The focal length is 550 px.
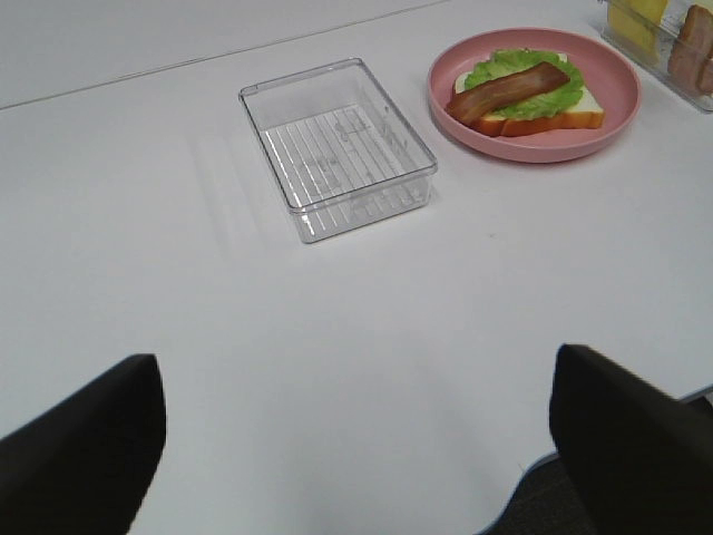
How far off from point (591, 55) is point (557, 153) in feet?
0.545

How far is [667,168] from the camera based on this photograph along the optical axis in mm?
514

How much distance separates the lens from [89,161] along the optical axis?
1.870 ft

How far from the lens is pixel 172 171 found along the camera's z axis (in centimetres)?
55.2

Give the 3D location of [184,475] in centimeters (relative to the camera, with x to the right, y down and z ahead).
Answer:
(-10.9, 14.9, 35.5)

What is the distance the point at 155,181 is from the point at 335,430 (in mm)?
315

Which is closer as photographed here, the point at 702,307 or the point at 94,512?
the point at 94,512

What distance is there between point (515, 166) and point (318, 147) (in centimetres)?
19.6

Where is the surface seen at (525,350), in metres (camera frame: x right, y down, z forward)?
(0.123, 0.077, 0.399)

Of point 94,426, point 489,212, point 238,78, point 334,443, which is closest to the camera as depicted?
point 94,426

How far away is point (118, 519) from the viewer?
0.099 metres

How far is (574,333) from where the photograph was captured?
40.5cm

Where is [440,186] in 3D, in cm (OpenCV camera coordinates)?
(8.1, -5.3, 51.6)

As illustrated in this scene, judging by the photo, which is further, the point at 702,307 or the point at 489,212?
the point at 489,212

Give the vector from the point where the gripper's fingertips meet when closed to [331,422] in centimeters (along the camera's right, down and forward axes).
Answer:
(-1.5, 8.9, 25.1)

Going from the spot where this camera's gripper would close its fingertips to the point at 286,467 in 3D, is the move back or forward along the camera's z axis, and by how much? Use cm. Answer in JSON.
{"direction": "forward", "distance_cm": 23.3}

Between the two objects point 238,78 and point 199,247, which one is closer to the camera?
point 199,247

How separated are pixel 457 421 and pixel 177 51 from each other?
0.575 m

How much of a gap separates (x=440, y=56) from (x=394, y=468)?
0.438 m

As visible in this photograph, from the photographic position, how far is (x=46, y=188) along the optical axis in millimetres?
545

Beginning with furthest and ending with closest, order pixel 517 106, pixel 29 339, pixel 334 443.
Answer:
pixel 517 106
pixel 29 339
pixel 334 443

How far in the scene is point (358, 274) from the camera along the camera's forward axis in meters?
0.454

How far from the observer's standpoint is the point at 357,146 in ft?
1.840

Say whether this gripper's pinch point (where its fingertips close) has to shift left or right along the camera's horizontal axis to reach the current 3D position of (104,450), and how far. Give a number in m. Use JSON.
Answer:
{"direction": "left", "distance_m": 0.042}

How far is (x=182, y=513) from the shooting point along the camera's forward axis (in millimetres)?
340

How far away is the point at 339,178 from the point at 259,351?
0.195 metres

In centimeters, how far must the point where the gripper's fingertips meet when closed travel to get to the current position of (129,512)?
4.9
